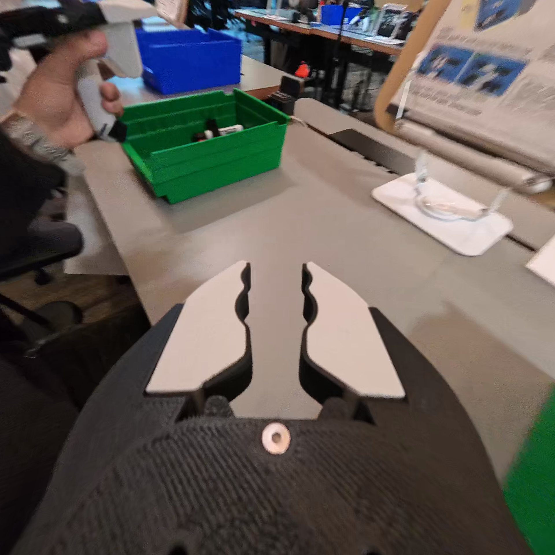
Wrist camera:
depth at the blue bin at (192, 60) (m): 0.653
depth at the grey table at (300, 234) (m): 0.413
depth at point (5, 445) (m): 0.186
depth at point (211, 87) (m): 0.734
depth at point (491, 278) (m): 0.370
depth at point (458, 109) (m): 0.322
